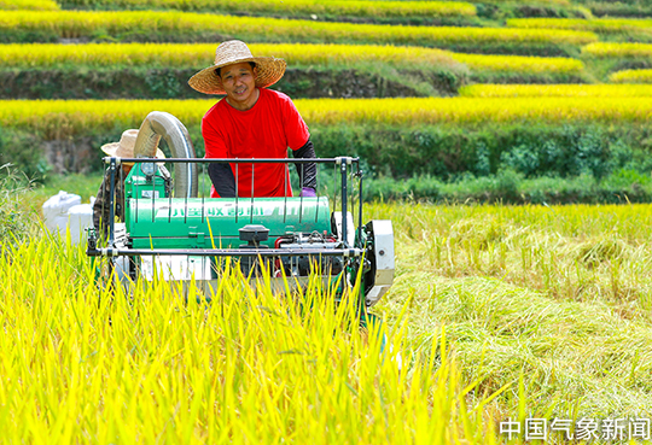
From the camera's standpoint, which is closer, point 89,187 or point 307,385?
point 307,385

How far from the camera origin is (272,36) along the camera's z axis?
3046 cm

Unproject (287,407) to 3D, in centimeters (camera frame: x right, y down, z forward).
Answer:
(-10, 47, 343)

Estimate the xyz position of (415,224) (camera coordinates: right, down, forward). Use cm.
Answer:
(85, 2, 1278)

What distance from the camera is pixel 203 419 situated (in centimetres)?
333

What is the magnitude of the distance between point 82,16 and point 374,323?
80.1ft

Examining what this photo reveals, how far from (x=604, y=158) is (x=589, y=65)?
14.8 meters

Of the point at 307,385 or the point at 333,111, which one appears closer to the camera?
the point at 307,385

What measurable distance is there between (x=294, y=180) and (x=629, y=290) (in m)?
9.70

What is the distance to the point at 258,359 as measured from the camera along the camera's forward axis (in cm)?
365

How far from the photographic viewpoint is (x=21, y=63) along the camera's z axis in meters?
23.7

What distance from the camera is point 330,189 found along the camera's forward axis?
59.5 ft

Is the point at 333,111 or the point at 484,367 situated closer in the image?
the point at 484,367

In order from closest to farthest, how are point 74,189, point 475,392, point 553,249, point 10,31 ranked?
point 475,392, point 553,249, point 74,189, point 10,31

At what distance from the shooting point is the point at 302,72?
25.2 m

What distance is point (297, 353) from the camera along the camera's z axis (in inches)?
147

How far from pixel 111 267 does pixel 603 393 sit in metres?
2.21

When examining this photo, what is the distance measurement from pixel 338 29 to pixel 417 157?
13.1 m

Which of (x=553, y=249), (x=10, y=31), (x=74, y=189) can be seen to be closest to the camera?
(x=553, y=249)

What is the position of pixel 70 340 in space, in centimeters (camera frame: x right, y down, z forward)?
(-75, 35, 399)

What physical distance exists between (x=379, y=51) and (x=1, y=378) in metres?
24.5

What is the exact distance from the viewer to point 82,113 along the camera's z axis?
764 inches

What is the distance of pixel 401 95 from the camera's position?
26587 mm
